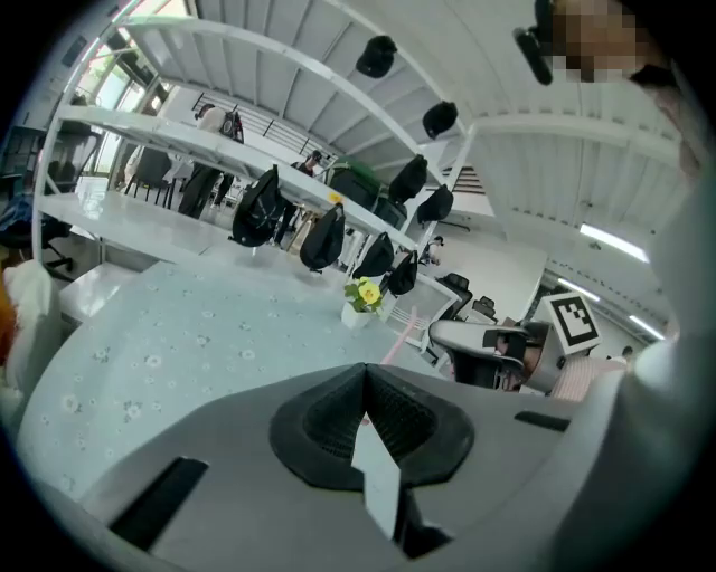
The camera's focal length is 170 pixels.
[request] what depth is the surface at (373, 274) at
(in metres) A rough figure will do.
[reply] About 0.76m from the camera.
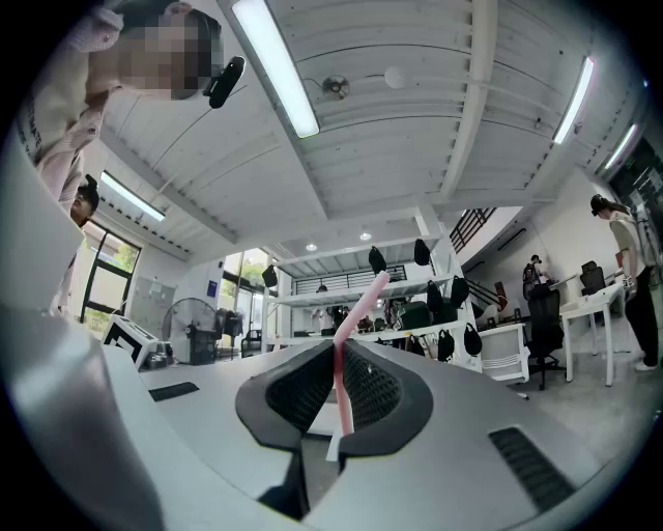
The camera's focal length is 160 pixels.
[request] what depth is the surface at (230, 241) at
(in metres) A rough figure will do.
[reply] About 2.73m from the camera.
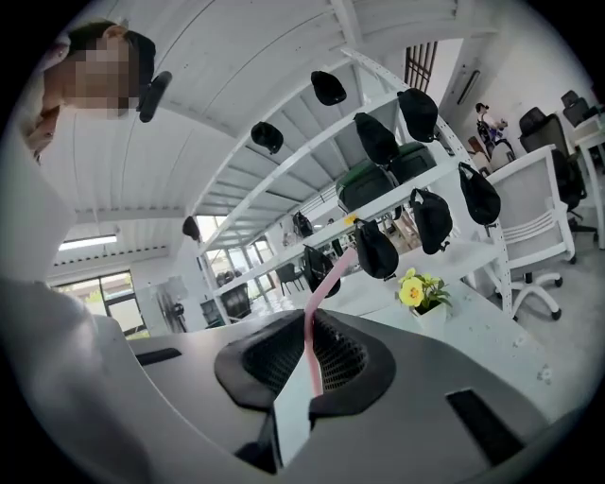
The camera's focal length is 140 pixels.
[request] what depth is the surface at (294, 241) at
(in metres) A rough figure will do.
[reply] About 2.61m from the camera.
